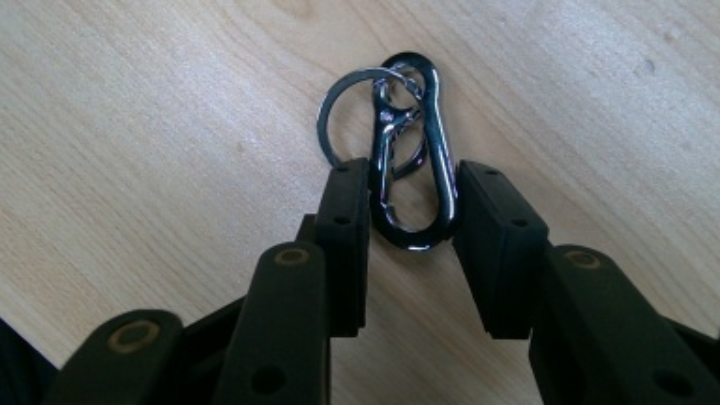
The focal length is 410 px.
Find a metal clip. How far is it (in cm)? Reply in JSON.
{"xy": [396, 119], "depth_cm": 9.1}
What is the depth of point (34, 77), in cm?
11.6
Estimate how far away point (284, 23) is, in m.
0.108
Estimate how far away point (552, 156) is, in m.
0.106
